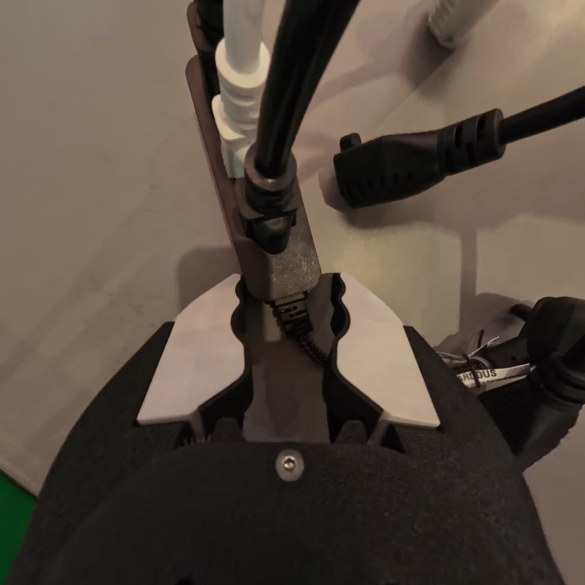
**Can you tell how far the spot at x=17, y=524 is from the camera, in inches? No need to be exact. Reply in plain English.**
The spot at x=17, y=524 sits 6 in from the camera.

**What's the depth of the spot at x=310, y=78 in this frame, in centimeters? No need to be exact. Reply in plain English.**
From where the picture was taken, the spot at x=310, y=78 is about 4 cm away.

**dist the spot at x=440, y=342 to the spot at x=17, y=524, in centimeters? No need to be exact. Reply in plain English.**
distance from the spot at x=440, y=342 to the spot at x=17, y=524 is roughly 27 cm

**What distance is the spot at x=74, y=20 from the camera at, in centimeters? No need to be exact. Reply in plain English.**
From the viewpoint of this photo, the spot at x=74, y=20 is 13 cm away.

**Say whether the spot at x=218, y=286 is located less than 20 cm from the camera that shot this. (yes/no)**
Yes.

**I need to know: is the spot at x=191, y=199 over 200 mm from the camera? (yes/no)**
No.

